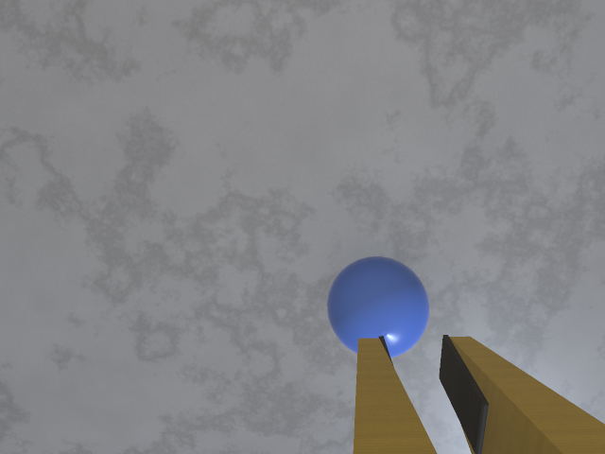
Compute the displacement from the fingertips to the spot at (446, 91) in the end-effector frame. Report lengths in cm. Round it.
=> right: 3, then up: 6, then forward: 9
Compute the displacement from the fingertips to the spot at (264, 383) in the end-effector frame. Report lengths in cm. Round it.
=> left: 5, then down: 8, then forward: 10
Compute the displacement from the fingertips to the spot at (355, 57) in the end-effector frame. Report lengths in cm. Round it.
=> left: 0, then up: 8, then forward: 10
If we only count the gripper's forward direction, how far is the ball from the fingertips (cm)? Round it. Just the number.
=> 6
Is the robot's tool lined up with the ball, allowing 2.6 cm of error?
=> yes
